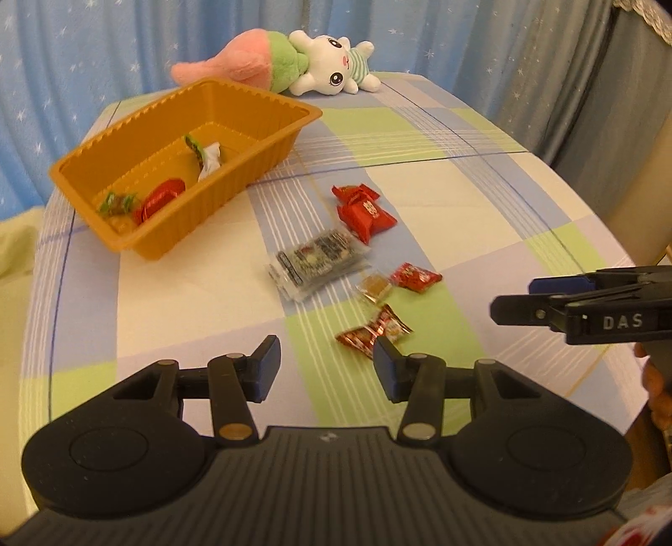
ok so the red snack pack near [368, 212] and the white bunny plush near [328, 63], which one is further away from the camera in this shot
the white bunny plush

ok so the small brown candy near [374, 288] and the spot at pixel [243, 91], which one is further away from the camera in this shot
the spot at pixel [243, 91]

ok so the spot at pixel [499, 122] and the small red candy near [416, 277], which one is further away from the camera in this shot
the spot at pixel [499, 122]

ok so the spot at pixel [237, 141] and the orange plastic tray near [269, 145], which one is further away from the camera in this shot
the spot at pixel [237, 141]

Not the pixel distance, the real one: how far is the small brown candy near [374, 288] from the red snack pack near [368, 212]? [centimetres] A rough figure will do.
8 cm

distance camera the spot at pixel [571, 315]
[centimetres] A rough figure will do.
12 cm

